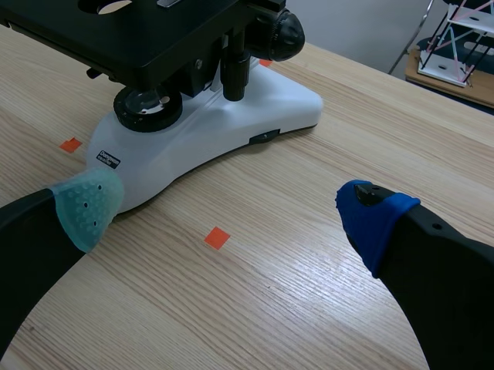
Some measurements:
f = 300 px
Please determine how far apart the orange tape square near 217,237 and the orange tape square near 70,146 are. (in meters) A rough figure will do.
0.21 m
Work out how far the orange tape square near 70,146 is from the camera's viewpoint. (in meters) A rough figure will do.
0.36 m
